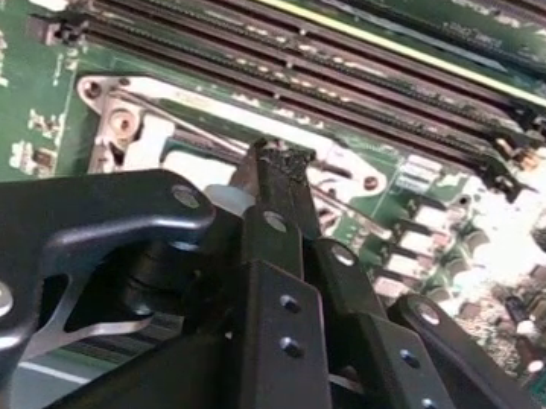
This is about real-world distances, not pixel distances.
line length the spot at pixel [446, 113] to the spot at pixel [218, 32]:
72 mm.
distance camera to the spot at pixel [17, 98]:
185 mm.
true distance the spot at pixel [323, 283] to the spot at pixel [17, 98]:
123 mm.
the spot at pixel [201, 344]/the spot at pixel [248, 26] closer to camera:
The spot at pixel [201, 344].
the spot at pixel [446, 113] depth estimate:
185 mm.
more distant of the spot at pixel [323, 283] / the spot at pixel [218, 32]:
The spot at pixel [218, 32].
